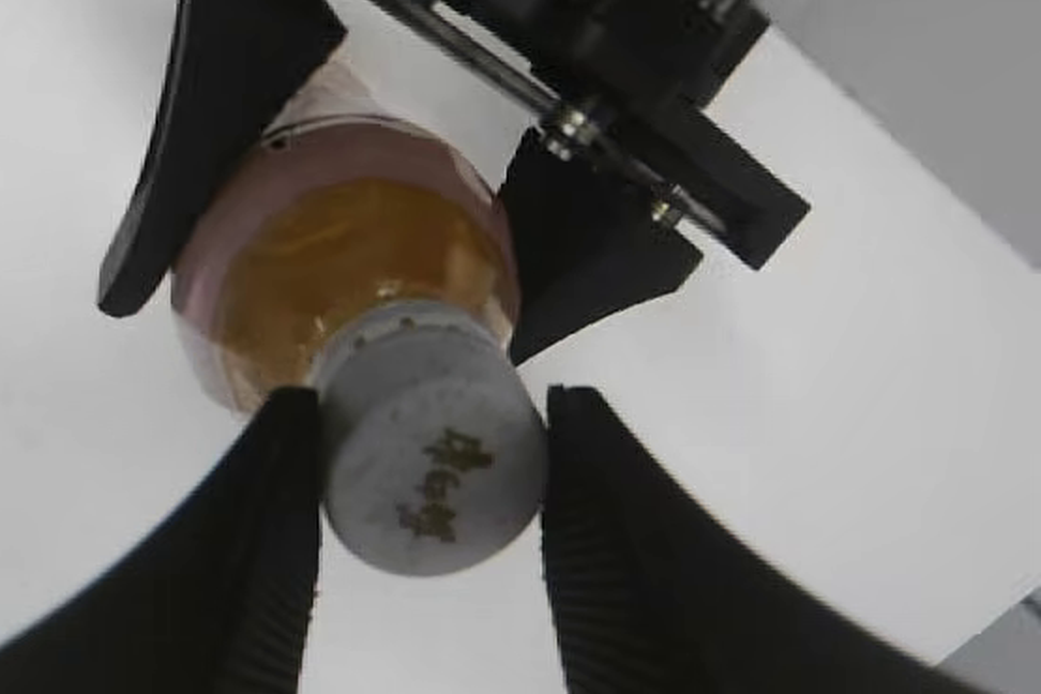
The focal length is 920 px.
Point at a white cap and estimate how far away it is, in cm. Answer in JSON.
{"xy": [434, 430], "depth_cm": 11.3}
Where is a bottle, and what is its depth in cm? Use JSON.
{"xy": [347, 267], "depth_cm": 14.3}
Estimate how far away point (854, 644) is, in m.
0.068
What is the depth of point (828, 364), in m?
0.423
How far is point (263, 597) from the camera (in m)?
0.083
